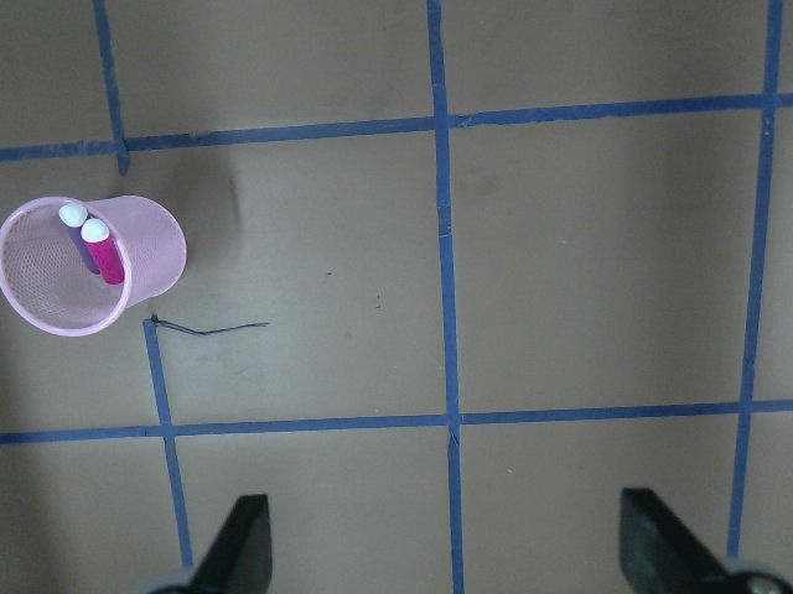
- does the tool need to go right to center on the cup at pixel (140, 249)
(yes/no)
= no
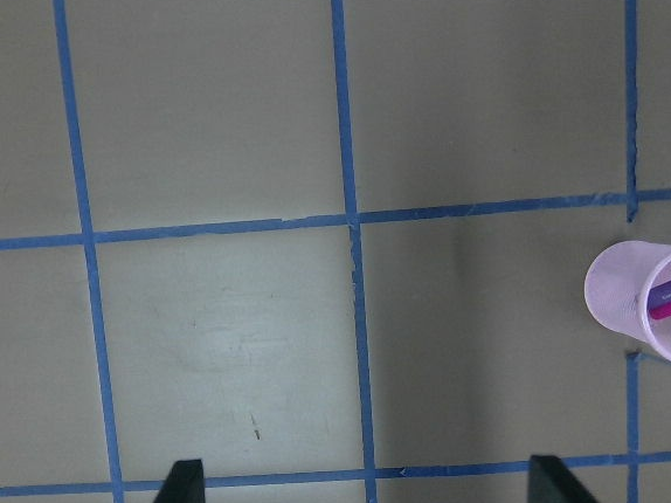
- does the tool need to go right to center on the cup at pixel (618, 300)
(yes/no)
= yes
